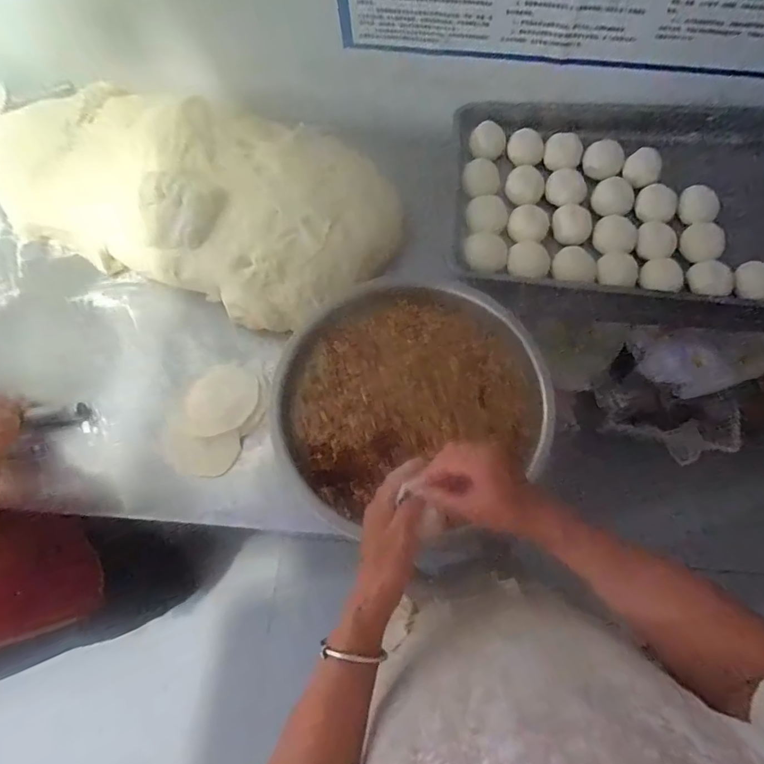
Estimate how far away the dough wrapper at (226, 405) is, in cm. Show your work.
Opposite edges: (182, 400), (260, 399)
Real span ≈ 12.6 cm
Span in pixels = √((260 - 182)² + (400 - 399)²) = 78 px
Focal length ≈ 450 px
Distance from the camera = focal length × real span / span in pixels = 450 × 12.6 / 78 = 72.7 cm
